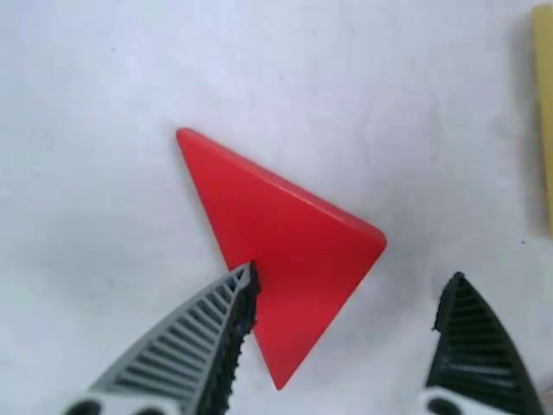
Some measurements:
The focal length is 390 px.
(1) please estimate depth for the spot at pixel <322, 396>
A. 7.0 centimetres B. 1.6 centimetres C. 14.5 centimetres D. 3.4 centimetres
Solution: C
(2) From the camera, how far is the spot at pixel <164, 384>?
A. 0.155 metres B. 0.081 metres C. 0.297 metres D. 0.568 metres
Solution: B
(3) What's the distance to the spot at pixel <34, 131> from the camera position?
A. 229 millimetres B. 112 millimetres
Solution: B
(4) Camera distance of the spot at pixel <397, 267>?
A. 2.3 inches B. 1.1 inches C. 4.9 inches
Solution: C
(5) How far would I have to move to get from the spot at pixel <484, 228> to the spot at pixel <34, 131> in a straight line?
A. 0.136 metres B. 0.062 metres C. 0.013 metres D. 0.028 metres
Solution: A
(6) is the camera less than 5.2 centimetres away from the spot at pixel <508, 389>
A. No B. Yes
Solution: A
